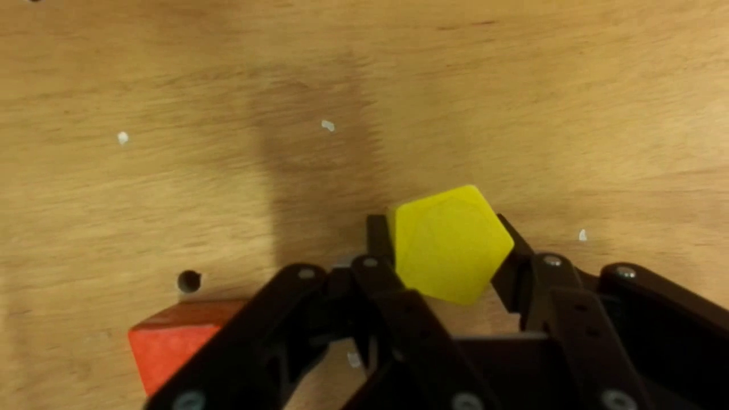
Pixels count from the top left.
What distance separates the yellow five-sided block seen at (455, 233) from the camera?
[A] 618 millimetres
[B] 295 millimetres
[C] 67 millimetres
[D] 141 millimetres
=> [D]
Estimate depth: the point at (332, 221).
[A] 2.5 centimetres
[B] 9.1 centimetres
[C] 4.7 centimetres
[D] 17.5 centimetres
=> [D]
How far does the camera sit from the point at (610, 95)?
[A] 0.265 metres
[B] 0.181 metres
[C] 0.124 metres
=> [B]
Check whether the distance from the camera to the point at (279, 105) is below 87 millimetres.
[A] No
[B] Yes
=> [A]
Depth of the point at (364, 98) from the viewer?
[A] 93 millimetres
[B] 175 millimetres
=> [B]
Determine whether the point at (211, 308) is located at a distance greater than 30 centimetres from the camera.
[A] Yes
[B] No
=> [B]
